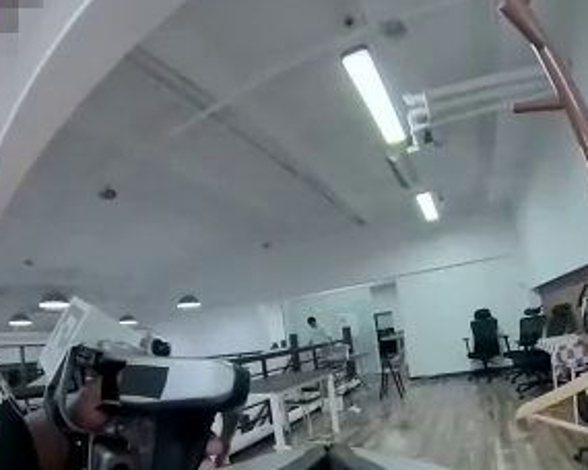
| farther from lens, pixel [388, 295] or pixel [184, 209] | pixel [388, 295] |
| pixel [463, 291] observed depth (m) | 5.00 |
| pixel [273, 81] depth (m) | 2.83 |
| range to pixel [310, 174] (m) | 4.34 |
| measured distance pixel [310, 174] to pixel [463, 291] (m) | 3.38 |
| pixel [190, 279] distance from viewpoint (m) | 6.35 |
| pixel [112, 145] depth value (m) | 3.21 |
